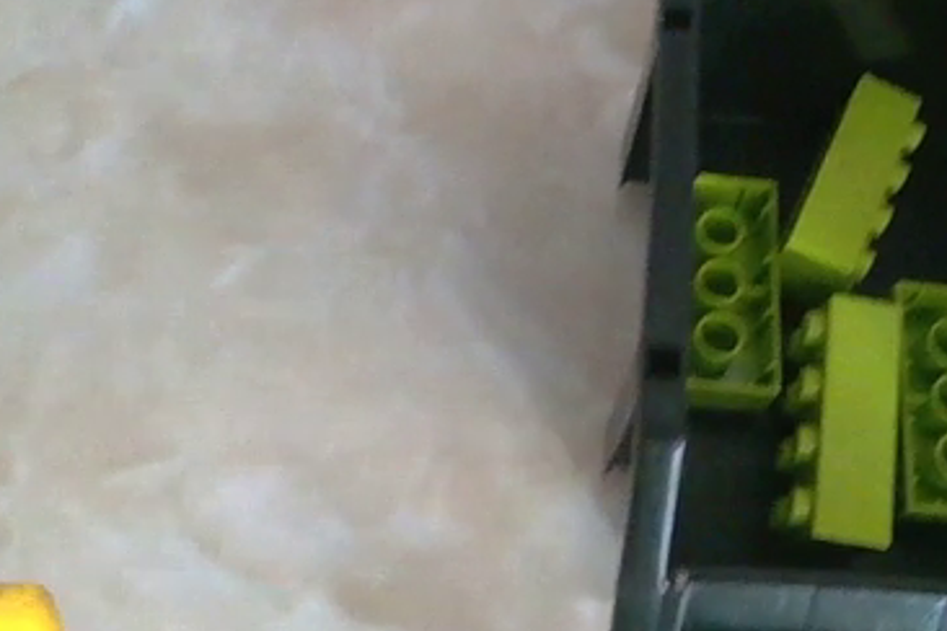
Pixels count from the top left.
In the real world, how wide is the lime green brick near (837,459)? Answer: 28 mm.
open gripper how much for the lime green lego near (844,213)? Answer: 25 mm.
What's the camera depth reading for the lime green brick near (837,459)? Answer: 253 mm.
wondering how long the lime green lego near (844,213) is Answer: 71 mm.
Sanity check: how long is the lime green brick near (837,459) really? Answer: 64 mm.
